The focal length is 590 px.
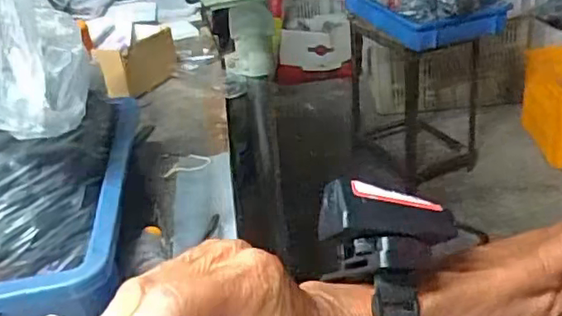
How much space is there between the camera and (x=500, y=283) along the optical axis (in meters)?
0.333

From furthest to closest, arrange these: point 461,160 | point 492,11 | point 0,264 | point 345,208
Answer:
point 461,160, point 492,11, point 0,264, point 345,208

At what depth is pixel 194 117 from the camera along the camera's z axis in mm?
745

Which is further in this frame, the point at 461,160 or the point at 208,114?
the point at 461,160

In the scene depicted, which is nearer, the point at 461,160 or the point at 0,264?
the point at 0,264

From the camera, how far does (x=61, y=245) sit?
17.60 inches

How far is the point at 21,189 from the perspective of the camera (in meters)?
0.444

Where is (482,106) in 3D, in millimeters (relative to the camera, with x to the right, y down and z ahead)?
(737, -188, 2097)

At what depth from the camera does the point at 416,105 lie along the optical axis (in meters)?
2.105

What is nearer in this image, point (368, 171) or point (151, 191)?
point (151, 191)

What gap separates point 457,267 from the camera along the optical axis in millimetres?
340

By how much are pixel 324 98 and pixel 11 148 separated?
1.902 meters

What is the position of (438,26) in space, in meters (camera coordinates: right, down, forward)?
(0.370, -0.310, 1.346)

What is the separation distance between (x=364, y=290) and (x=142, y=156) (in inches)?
15.52

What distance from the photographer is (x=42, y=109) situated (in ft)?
1.340

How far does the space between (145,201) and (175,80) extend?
30.9 centimetres

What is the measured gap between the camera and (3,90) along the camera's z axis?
15.61 inches

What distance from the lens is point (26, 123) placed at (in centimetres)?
41.0

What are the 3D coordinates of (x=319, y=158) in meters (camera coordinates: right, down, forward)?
(0.126, -0.001, 1.864)

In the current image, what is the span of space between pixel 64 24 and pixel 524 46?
5.910 feet

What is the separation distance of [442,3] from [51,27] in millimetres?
1046

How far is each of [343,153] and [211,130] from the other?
1232mm

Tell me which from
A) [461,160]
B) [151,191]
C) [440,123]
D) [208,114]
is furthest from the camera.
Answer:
[440,123]
